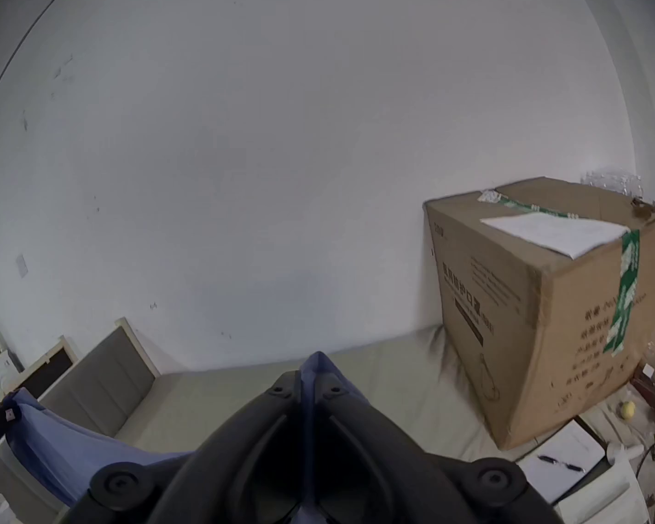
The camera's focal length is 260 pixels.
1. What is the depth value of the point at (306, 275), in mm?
974
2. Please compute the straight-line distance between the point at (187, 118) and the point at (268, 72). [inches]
13.5
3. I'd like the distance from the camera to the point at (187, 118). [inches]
30.8
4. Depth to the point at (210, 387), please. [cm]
101.0
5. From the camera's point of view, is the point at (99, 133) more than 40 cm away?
yes
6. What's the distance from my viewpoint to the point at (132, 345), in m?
1.088
